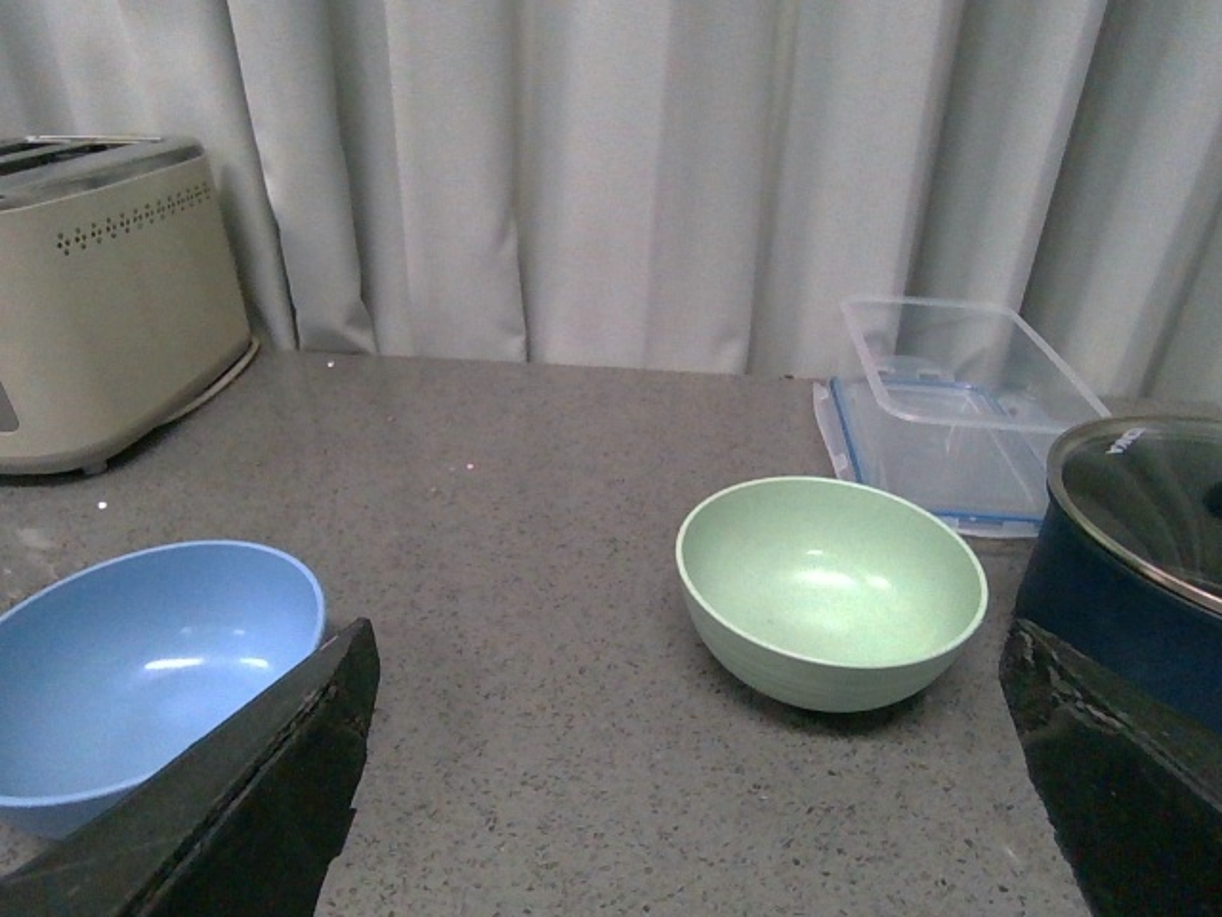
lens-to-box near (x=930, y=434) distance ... 438 mm
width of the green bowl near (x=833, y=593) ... 127 mm
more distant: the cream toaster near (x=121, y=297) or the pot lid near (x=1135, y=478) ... the cream toaster
